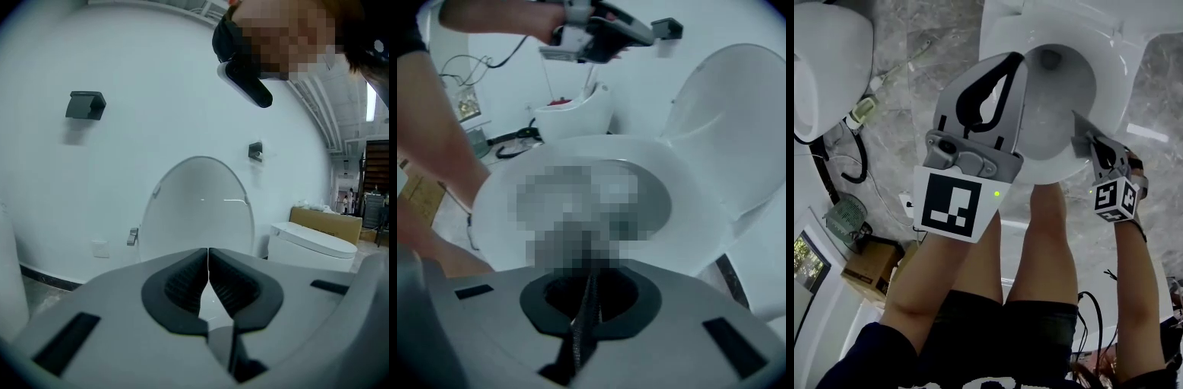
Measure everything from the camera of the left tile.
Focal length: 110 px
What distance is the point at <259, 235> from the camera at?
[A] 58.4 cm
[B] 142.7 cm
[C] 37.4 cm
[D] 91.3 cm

D

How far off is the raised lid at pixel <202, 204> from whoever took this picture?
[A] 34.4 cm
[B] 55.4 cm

A

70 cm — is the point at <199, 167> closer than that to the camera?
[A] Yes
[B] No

A

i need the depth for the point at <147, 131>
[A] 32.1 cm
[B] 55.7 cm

B

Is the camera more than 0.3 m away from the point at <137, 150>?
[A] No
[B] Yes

B

